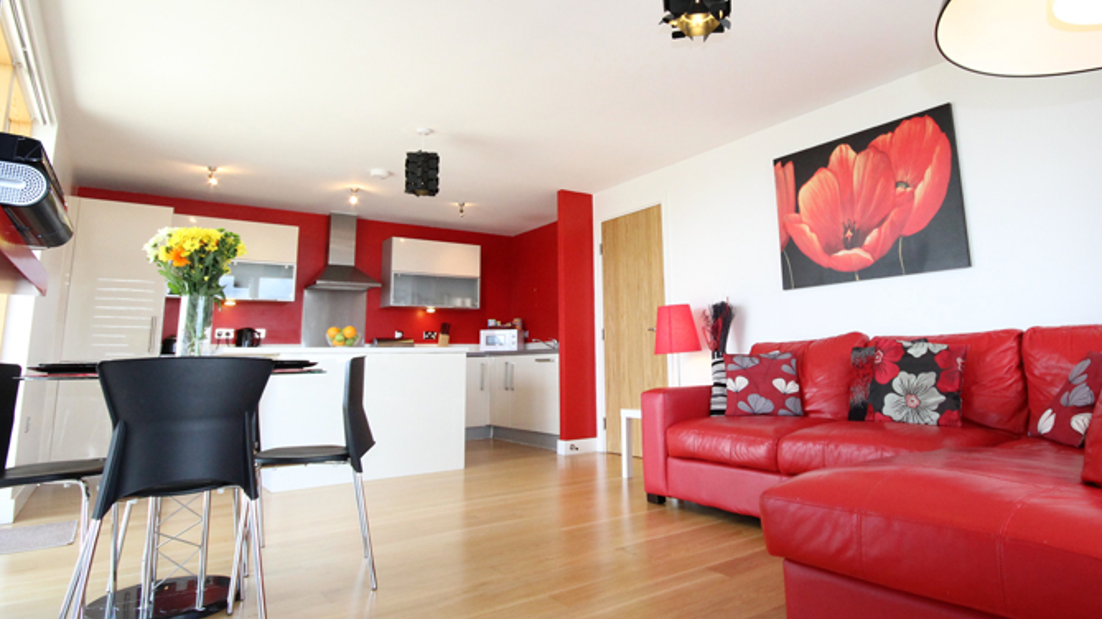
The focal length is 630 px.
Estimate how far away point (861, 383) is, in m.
3.37
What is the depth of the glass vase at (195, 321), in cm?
248.4
